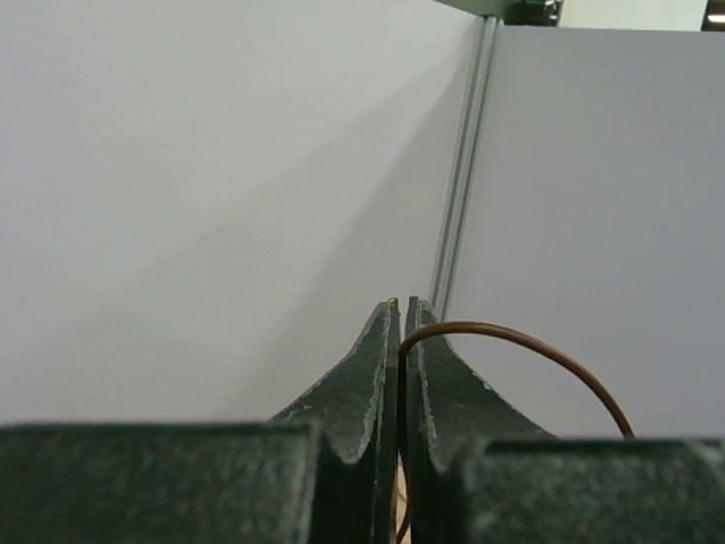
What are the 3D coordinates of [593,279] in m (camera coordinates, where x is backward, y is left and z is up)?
(-0.874, -0.334, -0.011)

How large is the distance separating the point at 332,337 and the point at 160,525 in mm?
941

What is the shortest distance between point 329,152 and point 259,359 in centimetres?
30.5

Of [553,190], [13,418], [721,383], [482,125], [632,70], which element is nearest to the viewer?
[13,418]

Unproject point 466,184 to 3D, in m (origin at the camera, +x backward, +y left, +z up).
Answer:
(-1.031, -0.177, 0.148)

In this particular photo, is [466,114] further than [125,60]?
Yes

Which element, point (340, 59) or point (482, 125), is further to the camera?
point (482, 125)

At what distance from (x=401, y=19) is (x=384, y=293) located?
424 mm

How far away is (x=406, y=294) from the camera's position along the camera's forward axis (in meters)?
1.051

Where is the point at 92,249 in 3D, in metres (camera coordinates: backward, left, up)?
(-0.695, 0.293, 0.026)

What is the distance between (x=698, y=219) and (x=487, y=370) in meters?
0.424

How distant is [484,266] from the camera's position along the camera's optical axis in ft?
3.348

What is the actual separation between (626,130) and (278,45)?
0.480 meters

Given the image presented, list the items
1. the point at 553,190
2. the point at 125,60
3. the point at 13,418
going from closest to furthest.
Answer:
1. the point at 125,60
2. the point at 13,418
3. the point at 553,190

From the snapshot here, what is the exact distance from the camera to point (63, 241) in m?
0.673

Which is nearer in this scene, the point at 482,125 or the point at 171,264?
the point at 171,264

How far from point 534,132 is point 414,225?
0.795 ft

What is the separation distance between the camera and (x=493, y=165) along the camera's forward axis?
99.2 centimetres

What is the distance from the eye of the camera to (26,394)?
2.291 feet

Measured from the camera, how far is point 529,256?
3.120 feet

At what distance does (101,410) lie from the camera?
76.0 centimetres

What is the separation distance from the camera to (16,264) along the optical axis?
2.138 ft

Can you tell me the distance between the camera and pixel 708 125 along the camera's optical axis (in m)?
0.738
